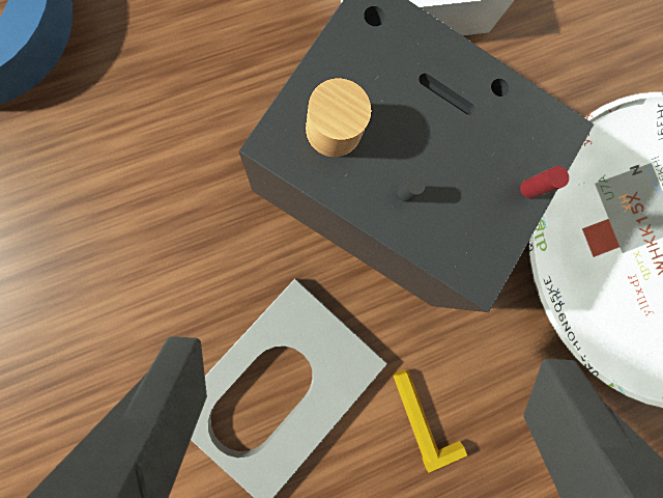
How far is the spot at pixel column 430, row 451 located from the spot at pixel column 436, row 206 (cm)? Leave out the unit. 13.4
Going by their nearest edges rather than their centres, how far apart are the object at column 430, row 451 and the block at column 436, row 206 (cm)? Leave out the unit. 3.7
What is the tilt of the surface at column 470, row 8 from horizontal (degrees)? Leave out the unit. 90
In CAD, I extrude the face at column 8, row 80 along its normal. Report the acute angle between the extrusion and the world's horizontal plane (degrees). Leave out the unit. 0
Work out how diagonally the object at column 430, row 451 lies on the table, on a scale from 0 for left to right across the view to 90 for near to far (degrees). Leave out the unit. 70
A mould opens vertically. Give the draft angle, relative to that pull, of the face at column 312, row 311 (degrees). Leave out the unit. 90
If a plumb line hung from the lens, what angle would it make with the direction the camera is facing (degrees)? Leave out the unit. 8
